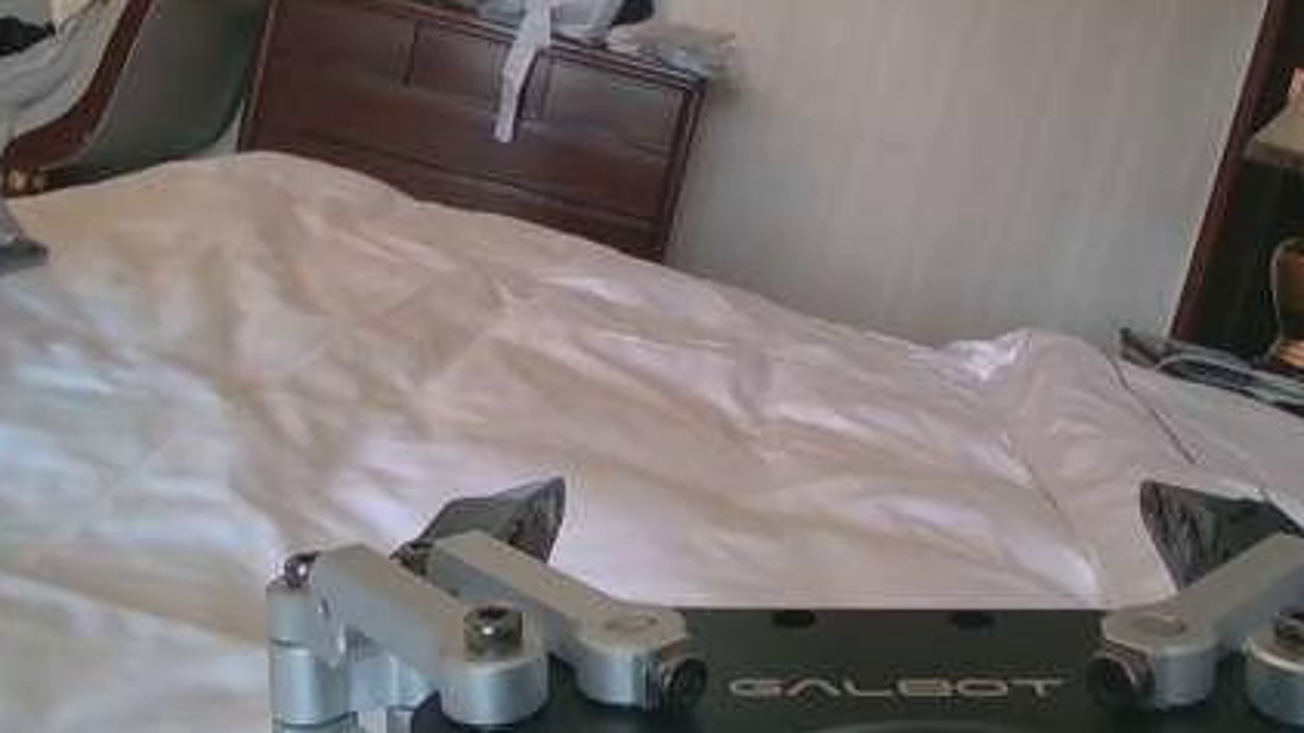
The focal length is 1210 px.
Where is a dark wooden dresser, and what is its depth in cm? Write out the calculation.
Pixel: (381, 85)
Edge pixels: (259, 55), (683, 167)
Size in pixels = √((683 − 259)² + (167 − 55)²) = 439 px
True size ≈ 114.9 cm
Distance = focal length × true size ÷ size in pixels = 1210 × 114.9 ÷ 439 = 316.7 cm
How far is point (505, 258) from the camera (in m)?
1.52
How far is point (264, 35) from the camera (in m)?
3.26
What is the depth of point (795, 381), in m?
1.31
